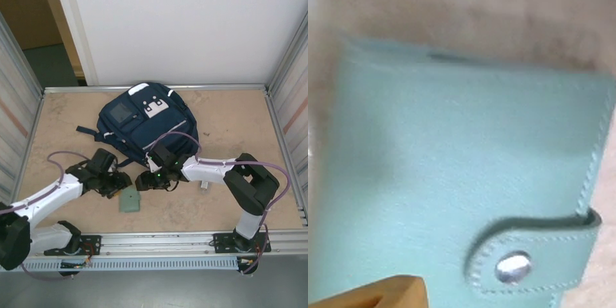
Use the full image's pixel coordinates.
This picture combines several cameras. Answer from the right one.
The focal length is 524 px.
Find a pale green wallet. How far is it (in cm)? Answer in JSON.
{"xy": [453, 188], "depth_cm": 12.6}
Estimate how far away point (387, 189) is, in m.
0.119
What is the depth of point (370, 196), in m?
0.118
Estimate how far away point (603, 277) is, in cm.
19.9
